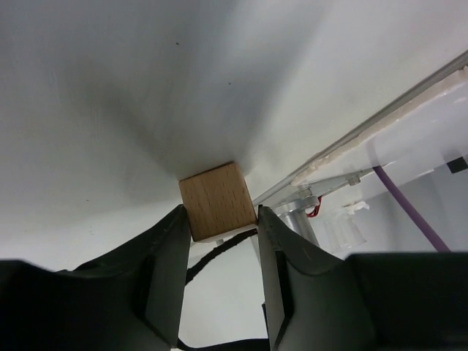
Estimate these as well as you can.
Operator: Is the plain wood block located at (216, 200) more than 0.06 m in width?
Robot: no
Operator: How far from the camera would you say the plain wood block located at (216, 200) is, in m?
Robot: 0.133 m
